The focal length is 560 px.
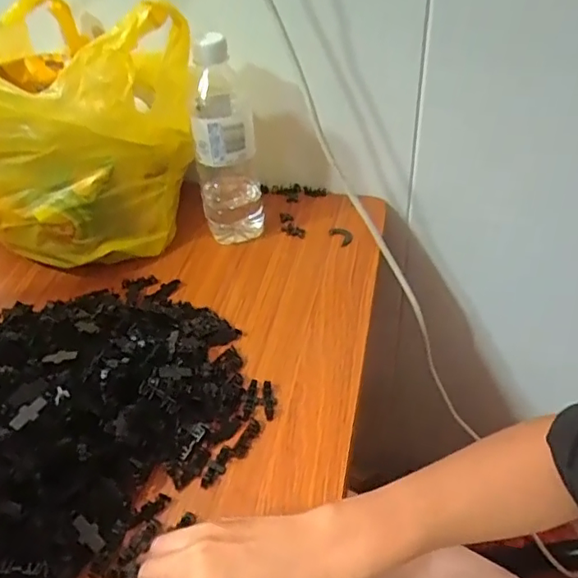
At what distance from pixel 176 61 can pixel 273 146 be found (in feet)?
0.684

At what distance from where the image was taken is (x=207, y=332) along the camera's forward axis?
517mm

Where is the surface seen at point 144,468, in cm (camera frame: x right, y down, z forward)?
(-10.8, 13.4, 41.6)

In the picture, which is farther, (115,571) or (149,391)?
(149,391)

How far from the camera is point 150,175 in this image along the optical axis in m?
0.596

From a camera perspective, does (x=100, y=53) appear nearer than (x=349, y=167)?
Yes

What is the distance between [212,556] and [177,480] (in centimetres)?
13.0

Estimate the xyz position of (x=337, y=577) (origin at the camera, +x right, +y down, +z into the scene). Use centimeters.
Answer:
(2.6, 15.8, 30.5)

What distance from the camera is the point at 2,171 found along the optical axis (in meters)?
0.543

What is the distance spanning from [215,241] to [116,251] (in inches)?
4.27

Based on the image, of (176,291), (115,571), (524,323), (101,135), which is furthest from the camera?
(524,323)

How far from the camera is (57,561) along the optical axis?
359mm

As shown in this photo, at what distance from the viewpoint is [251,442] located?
435 mm

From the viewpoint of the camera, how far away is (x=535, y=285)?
1.954ft

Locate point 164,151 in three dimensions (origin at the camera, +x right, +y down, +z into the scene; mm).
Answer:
(-132, -145, 589)

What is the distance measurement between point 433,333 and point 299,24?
0.462m

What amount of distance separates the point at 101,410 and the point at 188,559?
0.500 feet

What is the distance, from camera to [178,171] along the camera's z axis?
0.623 m

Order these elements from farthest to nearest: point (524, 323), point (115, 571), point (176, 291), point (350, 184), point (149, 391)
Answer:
point (350, 184) → point (524, 323) → point (176, 291) → point (149, 391) → point (115, 571)

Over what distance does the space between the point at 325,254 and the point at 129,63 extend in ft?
0.882

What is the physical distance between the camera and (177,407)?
42.2 cm

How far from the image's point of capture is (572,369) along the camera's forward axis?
686 millimetres

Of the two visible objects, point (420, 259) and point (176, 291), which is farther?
point (420, 259)
